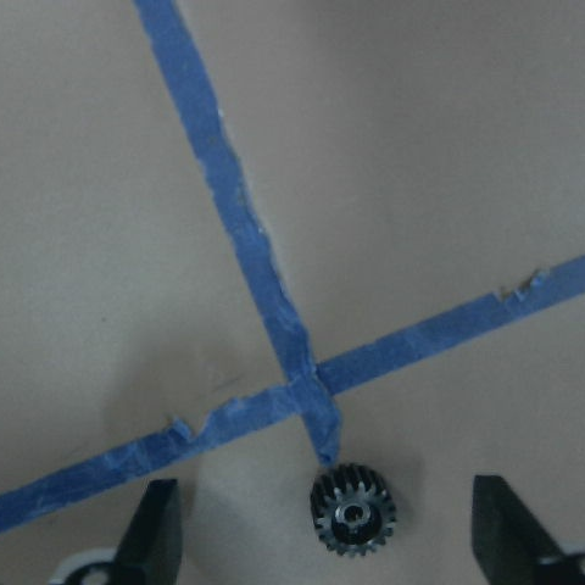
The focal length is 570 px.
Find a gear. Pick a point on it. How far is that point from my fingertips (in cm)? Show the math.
Where the fingertips would meet: pixel (323, 497), depth ≈ 16.0 cm
Gear: pixel (354, 511), depth ≈ 15.0 cm
Ahead = object depth − fingertip depth = 15.0 − 16.0 = -1.0 cm
Right of the fingertips ≈ 0.7 cm
Down from the fingertips ≈ 0.0 cm
Straight-line distance = √(ahead² + right² + down²) = √((-1.0)² + 0.7² + 0.0²) = 1.2 cm
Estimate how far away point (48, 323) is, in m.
0.143
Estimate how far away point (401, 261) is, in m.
0.147
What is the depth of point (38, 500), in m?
0.151
